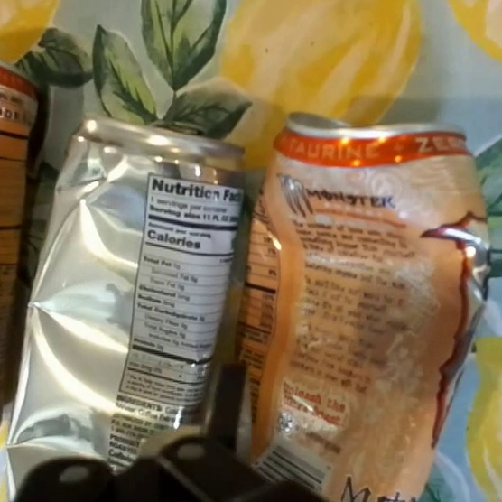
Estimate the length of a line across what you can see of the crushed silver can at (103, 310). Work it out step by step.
Physical size ~ 6.5 cm
Edges: (29, 298), (222, 331)
Size in the image = sqrt((222 - 29)**2 + (331 - 298)**2) = 196 px
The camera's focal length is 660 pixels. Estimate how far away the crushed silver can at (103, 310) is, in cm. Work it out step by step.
Depth = focal length * physical size / size in the image = 660 * 6.5 / 196 = 21.9 cm
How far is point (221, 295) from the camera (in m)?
0.223
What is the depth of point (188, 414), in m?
0.226
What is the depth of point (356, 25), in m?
0.223
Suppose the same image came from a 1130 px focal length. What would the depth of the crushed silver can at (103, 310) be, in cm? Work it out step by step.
Depth = focal length * physical size / size in the image = 1130 * 6.5 / 196 = 37.5 cm
